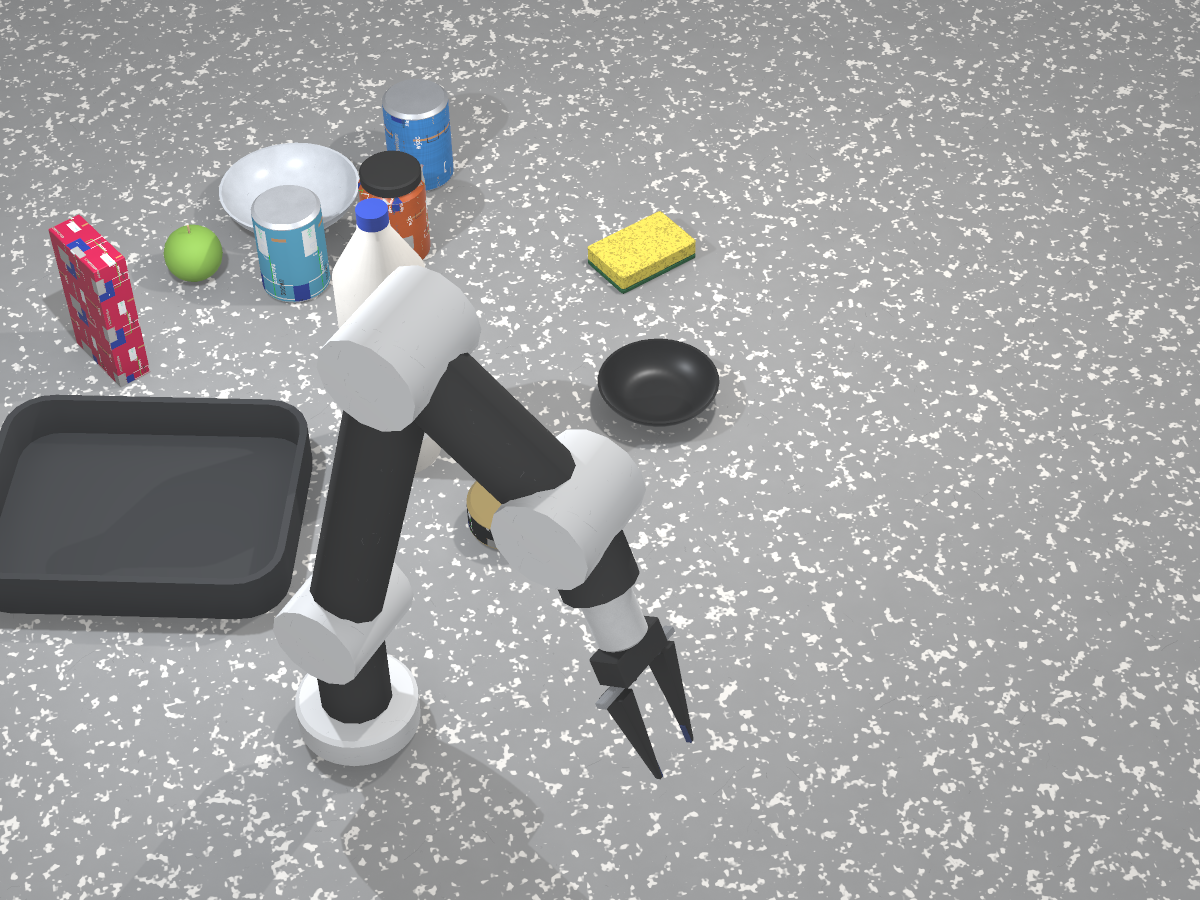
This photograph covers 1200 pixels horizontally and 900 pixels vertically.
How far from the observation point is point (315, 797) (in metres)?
1.948

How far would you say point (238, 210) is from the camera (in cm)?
248.6

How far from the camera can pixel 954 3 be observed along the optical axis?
2.771 metres

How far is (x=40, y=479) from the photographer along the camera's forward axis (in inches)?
87.27

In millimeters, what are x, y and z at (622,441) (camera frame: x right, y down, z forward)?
(23, -9, 2246)

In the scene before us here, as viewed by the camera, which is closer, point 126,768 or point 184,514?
point 126,768

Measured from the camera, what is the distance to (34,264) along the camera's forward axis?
245.0 cm

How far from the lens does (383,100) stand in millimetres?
2471

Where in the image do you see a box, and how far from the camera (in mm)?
(100,300), 2223 mm

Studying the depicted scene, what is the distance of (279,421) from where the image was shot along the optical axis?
223.4 centimetres

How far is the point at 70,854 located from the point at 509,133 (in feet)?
3.473

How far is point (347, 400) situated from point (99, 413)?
70.8cm

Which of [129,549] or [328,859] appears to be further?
[129,549]

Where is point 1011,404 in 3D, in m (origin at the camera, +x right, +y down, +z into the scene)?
(0.423, -0.047, 2.275)

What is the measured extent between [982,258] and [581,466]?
920mm

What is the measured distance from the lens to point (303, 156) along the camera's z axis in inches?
99.82

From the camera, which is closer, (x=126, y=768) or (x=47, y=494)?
(x=126, y=768)

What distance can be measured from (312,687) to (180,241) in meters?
0.624

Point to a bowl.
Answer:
(658, 382)
